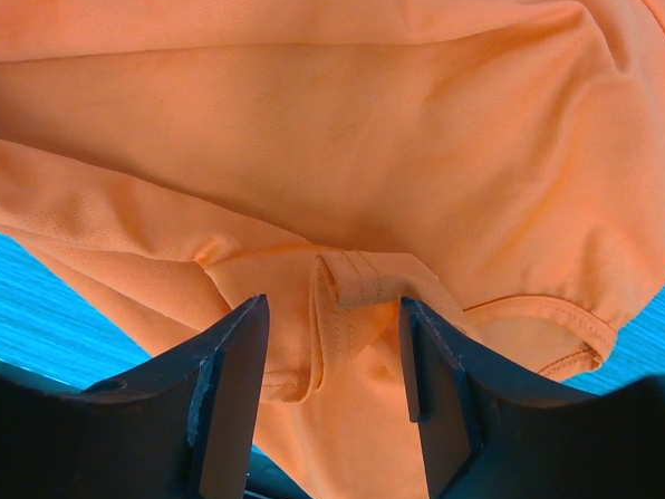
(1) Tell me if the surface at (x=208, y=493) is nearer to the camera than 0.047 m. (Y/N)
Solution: N.
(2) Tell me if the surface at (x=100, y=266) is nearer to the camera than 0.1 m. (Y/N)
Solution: N.
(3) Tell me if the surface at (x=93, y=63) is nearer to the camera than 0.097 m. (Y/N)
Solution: N.
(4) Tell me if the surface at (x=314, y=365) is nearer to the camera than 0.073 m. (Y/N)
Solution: N.
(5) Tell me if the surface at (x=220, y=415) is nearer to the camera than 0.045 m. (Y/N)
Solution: N.
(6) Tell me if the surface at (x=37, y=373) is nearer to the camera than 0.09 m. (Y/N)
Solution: N.
